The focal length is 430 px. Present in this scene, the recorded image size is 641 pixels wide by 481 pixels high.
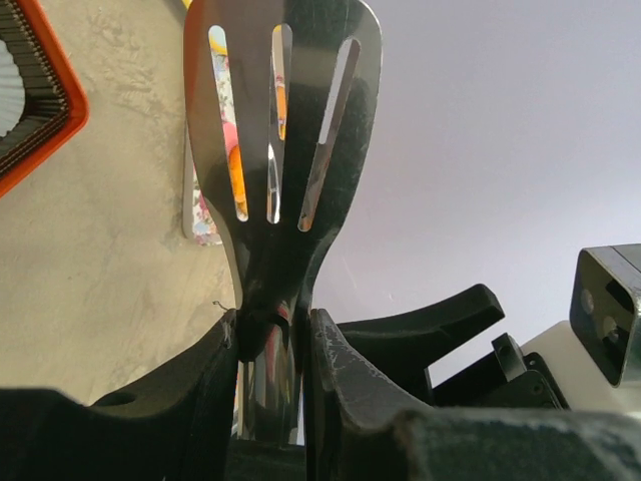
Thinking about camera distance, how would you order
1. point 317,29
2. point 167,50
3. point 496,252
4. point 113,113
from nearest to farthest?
point 317,29 → point 113,113 → point 167,50 → point 496,252

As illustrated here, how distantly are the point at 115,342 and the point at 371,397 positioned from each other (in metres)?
0.332

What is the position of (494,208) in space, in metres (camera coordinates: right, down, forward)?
(0.274, -0.050, 0.689)

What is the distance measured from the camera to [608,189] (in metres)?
0.645

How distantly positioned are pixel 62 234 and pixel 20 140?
0.097 m

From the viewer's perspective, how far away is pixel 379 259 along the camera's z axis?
740 mm

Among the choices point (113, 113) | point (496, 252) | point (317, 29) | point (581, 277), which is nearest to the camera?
point (317, 29)

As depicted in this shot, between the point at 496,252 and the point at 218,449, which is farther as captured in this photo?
the point at 496,252

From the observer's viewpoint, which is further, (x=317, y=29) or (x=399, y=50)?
(x=399, y=50)

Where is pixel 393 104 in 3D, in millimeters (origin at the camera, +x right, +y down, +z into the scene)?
(121, -227, 726)

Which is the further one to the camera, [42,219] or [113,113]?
[113,113]

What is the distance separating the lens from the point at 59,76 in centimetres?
21.7

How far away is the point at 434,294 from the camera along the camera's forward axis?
71.7 cm

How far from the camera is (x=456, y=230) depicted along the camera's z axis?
705 mm

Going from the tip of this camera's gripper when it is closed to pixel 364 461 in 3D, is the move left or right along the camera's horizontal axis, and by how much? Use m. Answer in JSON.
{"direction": "right", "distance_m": 0.018}

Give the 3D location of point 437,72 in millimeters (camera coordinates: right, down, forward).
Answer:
(189, -272, 706)

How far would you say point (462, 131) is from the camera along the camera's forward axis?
2.290 ft

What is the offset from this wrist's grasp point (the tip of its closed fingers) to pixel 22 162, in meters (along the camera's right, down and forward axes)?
(-0.132, -0.064, 0.056)

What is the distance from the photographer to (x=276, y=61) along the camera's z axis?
0.358 ft

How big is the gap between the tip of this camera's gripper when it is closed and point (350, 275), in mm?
612

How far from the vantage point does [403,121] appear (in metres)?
0.723

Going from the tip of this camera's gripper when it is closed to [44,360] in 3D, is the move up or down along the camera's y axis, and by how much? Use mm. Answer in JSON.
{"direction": "down", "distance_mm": 56}

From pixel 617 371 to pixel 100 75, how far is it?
348 millimetres

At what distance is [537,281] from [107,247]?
2.007 feet

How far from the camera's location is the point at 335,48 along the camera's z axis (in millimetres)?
109

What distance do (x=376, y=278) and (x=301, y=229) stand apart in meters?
0.634

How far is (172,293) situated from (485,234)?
0.494m
